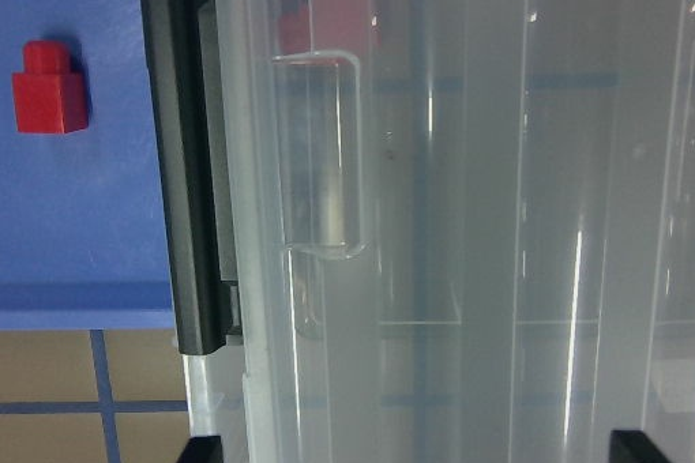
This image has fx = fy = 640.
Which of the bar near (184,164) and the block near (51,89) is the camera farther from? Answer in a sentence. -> The block is further away.
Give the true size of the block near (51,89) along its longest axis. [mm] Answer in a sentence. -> It's about 59 mm long.
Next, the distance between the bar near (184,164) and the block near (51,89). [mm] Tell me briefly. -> About 203 mm apart.
